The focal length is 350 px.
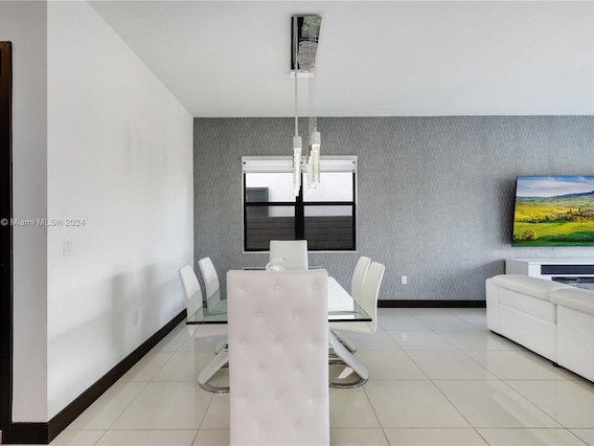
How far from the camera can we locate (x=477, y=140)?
5.22 meters

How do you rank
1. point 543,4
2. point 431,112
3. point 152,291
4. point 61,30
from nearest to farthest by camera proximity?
point 61,30 → point 543,4 → point 152,291 → point 431,112

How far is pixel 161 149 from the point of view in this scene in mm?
3808

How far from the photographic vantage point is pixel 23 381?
6.39 feet

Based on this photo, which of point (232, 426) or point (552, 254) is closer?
point (232, 426)

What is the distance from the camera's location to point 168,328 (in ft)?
13.0

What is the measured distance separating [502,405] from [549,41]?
9.77 feet

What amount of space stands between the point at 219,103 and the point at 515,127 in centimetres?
430

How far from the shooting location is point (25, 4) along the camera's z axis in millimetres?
1963

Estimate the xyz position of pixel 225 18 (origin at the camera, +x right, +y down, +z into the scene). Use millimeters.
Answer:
(-544, -1544, 2604)

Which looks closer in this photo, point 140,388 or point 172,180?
point 140,388

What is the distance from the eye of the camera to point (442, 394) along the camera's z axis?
8.46 feet

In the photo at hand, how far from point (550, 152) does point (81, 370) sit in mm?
6298

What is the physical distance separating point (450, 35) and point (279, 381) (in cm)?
295

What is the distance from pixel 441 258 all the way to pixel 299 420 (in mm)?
4128

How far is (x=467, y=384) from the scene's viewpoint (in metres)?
2.74

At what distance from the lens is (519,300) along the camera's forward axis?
349cm

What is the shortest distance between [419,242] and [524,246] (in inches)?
58.9

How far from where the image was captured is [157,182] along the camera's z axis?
3675mm

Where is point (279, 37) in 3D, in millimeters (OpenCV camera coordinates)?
(-147, -1543, 2882)

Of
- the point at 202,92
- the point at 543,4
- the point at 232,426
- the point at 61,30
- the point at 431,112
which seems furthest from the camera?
the point at 431,112

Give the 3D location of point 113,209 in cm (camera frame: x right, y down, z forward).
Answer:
(-146, -10, 271)

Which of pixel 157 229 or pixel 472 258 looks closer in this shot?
pixel 157 229
